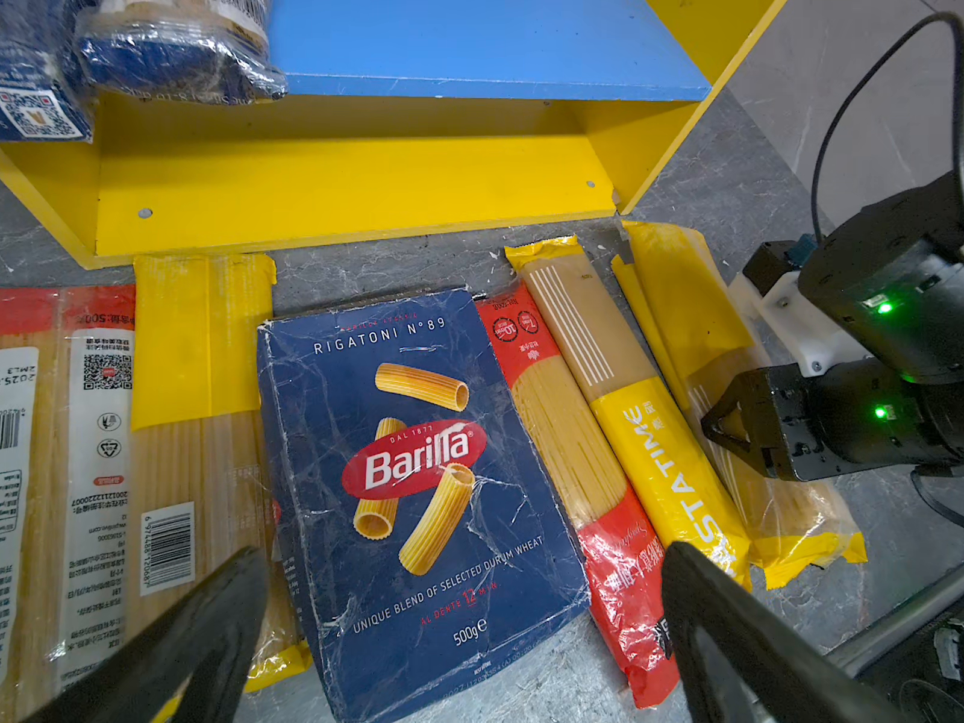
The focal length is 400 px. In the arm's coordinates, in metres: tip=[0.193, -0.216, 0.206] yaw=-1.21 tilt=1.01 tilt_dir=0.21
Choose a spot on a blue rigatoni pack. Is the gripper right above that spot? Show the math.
Blue rigatoni pack: at (414, 476)
Spot straight below the gripper: (405, 590)
Gap right in the picture: about 0.001 m
Gap up in the picture: about 0.053 m
Picture right, in the arm's axes = (cos(yaw), sin(yaw)) = (cos(-1.21), sin(-1.21)) = (0.353, -0.936)
Picture up, in the arm's axes = (-sin(yaw), cos(yaw)) = (0.936, 0.353)
Move = gap right * picture right + gap up * picture up = 0.001 * (0.353, -0.936) + 0.053 * (0.936, 0.353) = (0.050, 0.018) m
New position = tip + move = (0.193, -0.216) + (0.050, 0.018) = (0.243, -0.198) m
Distance to move = sqrt(0.050^2 + 0.018^2) = 0.053 m
Lined up (within 0.02 m)? 0.053 >= 0.02, so no
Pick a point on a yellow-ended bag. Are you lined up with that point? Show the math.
Yellow-ended bag: at (201, 350)
Spot straight below the gripper: (405, 590)
Gap right in the picture: about -0.139 m
Gap up in the picture: about 0.130 m
Picture right, in the arm's axes = (cos(yaw), sin(yaw)) = (cos(-1.21), sin(-1.21)) = (0.353, -0.936)
Picture up, in the arm's axes = (-sin(yaw), cos(yaw)) = (0.936, 0.353)
Move = gap right * picture right + gap up * picture up = -0.139 * (0.353, -0.936) + 0.130 * (0.936, 0.353) = (0.073, 0.176) m
New position = tip + move = (0.193, -0.216) + (0.073, 0.176) = (0.266, -0.040) m
Distance to move = sqrt(0.073^2 + 0.176^2) = 0.191 m
Lined up (within 0.02 m)? 0.191 >= 0.02, so no
